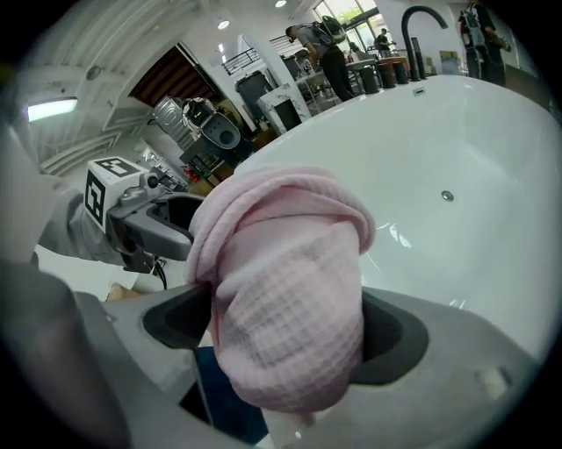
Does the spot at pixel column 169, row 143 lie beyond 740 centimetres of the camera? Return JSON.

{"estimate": false}

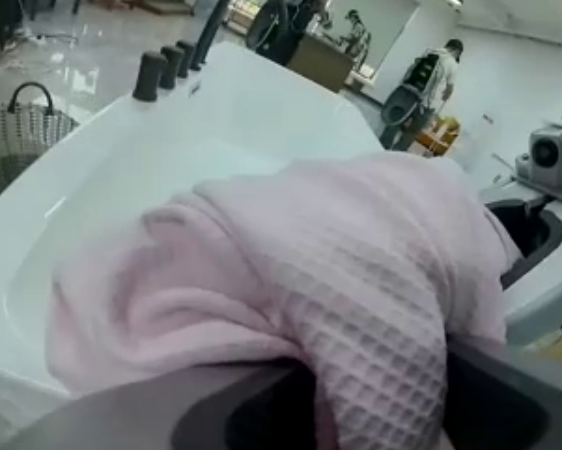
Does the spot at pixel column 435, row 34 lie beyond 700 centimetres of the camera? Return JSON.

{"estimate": false}

